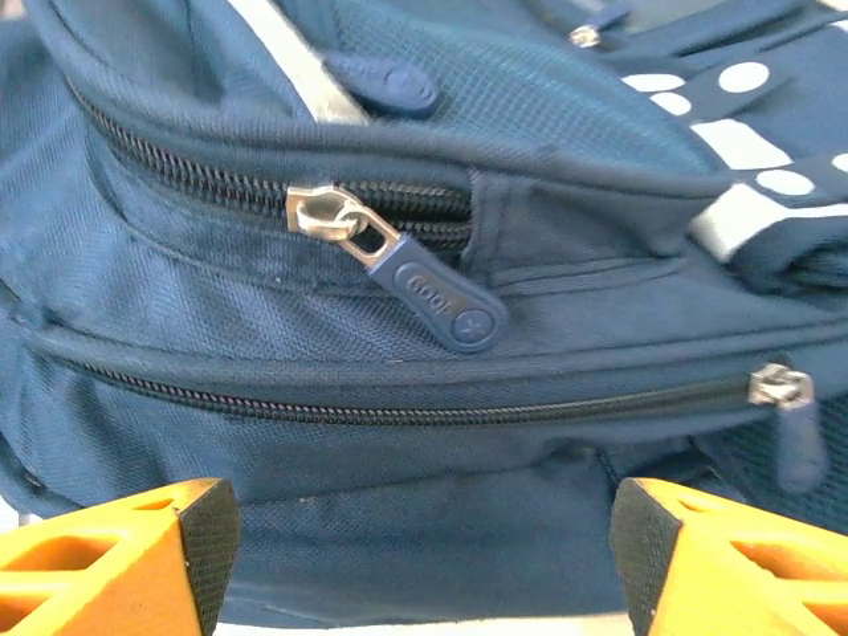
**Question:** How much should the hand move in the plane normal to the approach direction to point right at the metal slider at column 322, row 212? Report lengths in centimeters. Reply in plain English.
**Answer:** You'd move 1.7 centimetres left and 4.8 centimetres up.

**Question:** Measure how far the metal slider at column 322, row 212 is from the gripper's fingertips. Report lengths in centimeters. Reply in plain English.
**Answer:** It's 5.4 centimetres.

